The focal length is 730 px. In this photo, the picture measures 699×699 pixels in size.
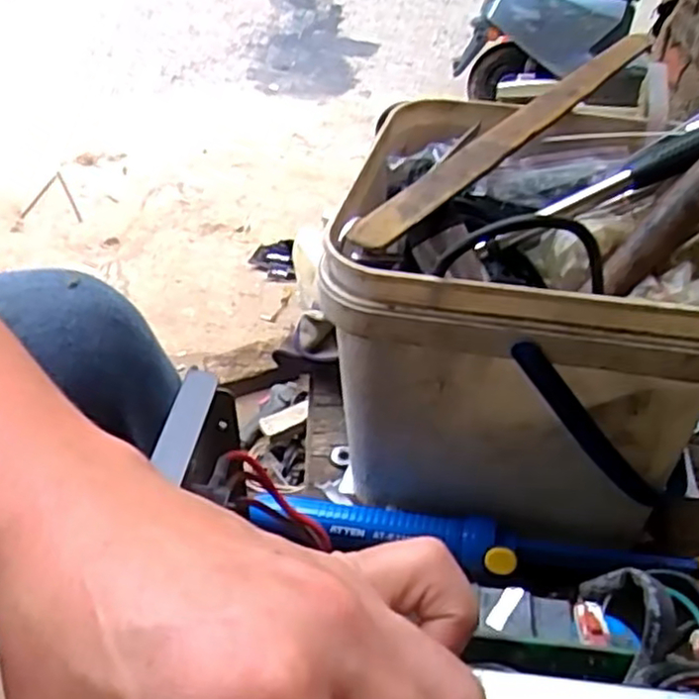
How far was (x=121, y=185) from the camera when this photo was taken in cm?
270.1

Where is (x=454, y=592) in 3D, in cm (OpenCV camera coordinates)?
(2.7, 6.2, 18.7)

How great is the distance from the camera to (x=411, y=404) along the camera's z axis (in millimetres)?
383

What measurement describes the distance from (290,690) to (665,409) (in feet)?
0.868

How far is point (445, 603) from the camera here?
187 mm

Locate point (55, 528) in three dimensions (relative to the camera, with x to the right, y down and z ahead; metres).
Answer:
(-0.068, 0.041, 0.168)

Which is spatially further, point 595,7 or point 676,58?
point 595,7

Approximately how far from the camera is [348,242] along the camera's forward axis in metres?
0.338

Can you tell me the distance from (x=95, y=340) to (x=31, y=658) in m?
0.175

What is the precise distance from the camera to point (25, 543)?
167 mm

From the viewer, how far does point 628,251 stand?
0.368 meters

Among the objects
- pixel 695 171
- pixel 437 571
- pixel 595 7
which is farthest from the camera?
pixel 595 7

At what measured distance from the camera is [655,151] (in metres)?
0.401

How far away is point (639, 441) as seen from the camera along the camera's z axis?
35.9cm

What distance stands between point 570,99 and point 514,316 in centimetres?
19.0

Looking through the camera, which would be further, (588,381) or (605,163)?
(605,163)

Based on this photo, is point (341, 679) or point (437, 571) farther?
point (437, 571)

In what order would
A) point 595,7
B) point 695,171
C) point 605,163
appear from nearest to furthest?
point 695,171 → point 605,163 → point 595,7

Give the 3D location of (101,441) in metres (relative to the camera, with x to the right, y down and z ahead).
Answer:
(-0.070, 0.026, 0.206)

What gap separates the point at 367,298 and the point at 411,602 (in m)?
0.175

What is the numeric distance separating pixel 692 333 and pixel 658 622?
0.141m

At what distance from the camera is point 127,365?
32.2 centimetres
